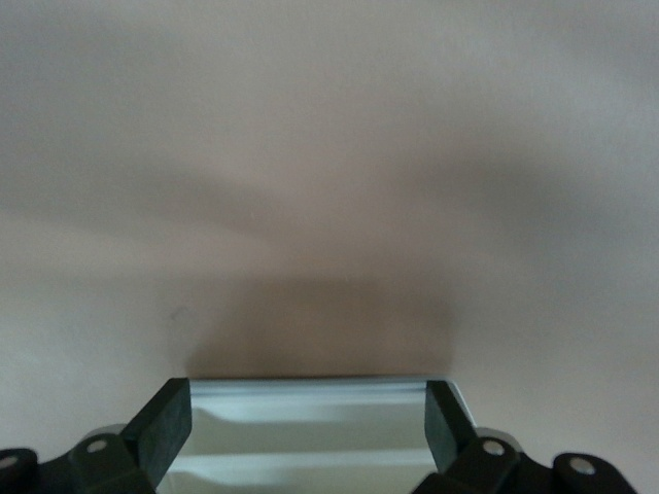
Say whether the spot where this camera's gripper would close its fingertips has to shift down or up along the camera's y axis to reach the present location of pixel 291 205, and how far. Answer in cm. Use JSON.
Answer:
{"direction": "up", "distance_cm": 9.9}

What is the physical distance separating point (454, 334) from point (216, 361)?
0.23m

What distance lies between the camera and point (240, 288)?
355 mm

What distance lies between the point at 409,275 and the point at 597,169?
0.567 feet

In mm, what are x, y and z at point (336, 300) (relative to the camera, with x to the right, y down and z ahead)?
(3, 44, 363)

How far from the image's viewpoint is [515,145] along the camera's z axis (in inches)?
12.09

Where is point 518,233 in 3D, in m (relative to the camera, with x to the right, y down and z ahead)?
(0.158, -0.016, 0.339)

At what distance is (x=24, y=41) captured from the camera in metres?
0.27

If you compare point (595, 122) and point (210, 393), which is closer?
point (595, 122)

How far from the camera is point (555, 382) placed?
0.42 meters

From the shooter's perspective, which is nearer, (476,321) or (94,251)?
(94,251)

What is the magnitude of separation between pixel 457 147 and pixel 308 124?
4.55 inches

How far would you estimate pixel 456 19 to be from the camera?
26.8 cm

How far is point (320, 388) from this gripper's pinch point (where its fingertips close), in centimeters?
23.7

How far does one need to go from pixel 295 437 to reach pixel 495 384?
0.701ft

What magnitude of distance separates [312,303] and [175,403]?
0.23 metres

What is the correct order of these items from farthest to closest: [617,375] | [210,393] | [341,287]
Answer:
[617,375], [210,393], [341,287]

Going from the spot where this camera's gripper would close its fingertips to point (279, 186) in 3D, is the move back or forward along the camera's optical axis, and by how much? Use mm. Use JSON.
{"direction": "forward", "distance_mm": 151}

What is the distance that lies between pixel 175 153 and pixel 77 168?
77 mm

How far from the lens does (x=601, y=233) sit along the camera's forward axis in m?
0.34

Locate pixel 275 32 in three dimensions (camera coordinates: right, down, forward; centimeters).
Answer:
(-3.9, -14.8, 26.8)

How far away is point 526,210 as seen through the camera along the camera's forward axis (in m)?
0.33

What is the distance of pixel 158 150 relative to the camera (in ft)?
0.98

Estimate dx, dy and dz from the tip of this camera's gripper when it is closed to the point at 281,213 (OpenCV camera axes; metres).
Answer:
(-0.031, -0.093, 0.161)

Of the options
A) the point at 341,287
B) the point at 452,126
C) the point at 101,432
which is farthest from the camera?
the point at 341,287

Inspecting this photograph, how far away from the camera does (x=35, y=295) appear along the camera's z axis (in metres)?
0.35
